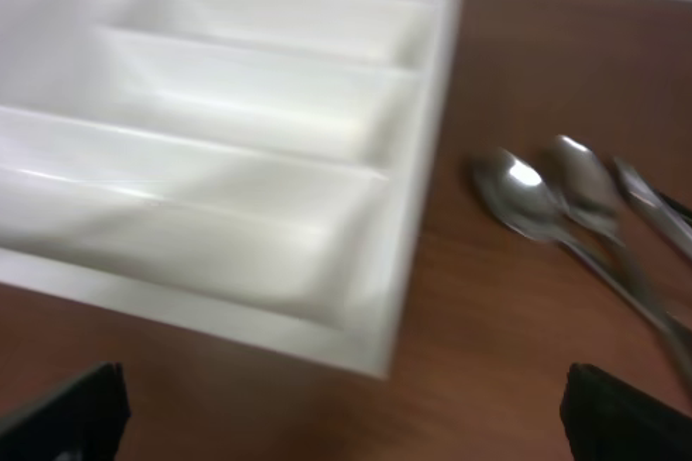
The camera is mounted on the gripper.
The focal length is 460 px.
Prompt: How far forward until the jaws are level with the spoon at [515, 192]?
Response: 7.8 inches

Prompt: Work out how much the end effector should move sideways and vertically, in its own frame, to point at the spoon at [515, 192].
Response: right 4.3 inches / down 1.3 inches

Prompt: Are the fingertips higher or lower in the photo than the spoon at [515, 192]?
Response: lower

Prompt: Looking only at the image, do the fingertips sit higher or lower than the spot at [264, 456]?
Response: higher

